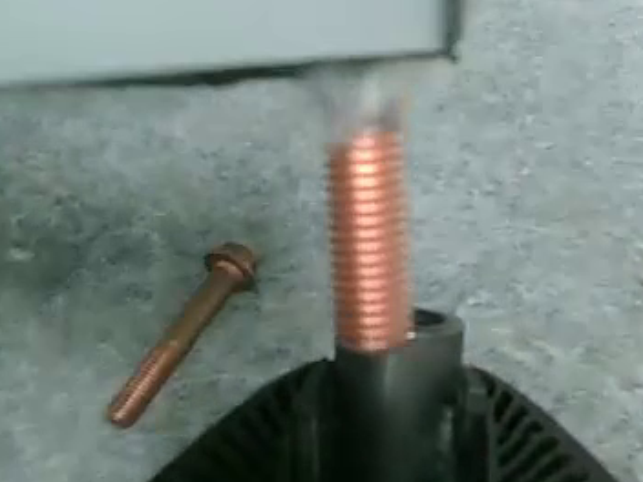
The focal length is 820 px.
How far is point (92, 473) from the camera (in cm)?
24.5
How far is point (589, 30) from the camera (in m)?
0.456
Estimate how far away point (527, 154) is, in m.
0.372
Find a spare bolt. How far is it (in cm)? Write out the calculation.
Location: (183, 333)
Edges: (104, 415), (249, 248)
Span in the image = √((249 − 104)² + (415 − 248)²) = 221 px
Actual span ≈ 7.5 cm
Distance = focal length × actual span / span in the image = 820 × 7.5 / 221 = 27.8 cm
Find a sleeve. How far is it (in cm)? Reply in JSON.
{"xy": [386, 477], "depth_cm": 11.0}
